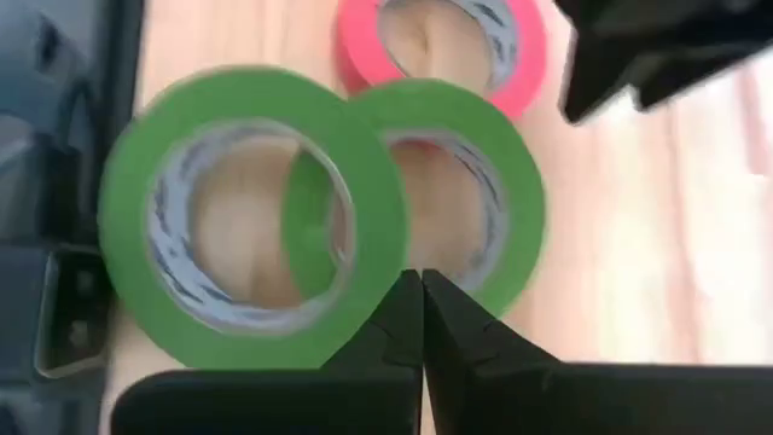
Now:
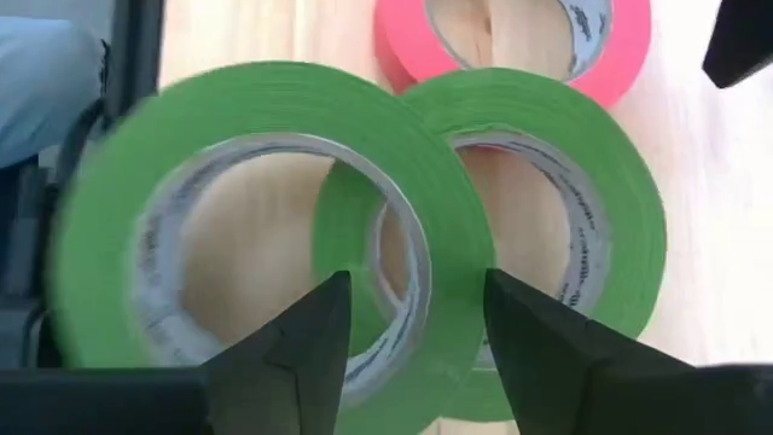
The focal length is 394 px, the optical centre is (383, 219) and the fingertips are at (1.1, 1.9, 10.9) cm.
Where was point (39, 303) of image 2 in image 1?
[51, 242]
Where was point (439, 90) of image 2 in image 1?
[384, 96]
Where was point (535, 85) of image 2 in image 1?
[459, 97]
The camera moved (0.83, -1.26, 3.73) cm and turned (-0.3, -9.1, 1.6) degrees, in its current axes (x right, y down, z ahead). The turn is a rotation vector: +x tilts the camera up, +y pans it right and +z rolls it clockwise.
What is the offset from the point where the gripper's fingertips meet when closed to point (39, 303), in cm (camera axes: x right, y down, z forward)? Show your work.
Match in image 1: (51, 242)
Lens distortion: small
With the camera's turn undone = (51, 242) rotated by (0.3, 9.1, -1.6) degrees = (147, 245)
Disparity in x = 147 - 39 = 108 px
Pixels from centre = 147 - 383 = -236 px
Depth = (focal length * move right - pixels from centre * move ahead) / disparity = (394 * 0.83 - (-236) * 3.73) / 108 = (327.02 - (-880.28)) / 108 = 1207.3 / 108 = 11.2 cm
Right of the camera = (x - centre x) * depth / focal length = (39 - 383) * 11.2 / 394 = -9.8 cm
Down from the camera = (y - centre y) * depth / focal length = (303 - 219) * 11.2 / 394 = 2.4 cm
Offset = (right, down, depth) - fingertips = (-9.8, 2.4, 11.2) - (1.1, 1.9, 10.9) = (-10.9, 0.5, 0.3) cm
If I closed now, would that point be between the fingertips? no
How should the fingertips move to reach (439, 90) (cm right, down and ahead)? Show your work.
Match in image 1: (384, 96)
Lens distortion: small
With the camera's turn undone = (384, 96) rotated by (0.3, 9.1, -1.6) degrees = (444, 91)
Disparity in x = 444 - 439 = 5 px, too small to triangulate
Depth ≈ 12.8 cm
Right of the camera = (x - centre x) * depth / focal length = (439 - 383) * 12.8 / 394 = 1.8 cm
Down from the camera = (y - centre y) * depth / focal length = (90 - 219) * 12.8 / 394 = -4.2 cm
Offset = (right, down, depth) - fingertips = (1.8, -4.2, 12.8) - (1.1, 1.9, 10.9) = (0.7, -6.1, 1.9) cm
If I closed now, would that point be between the fingertips? no
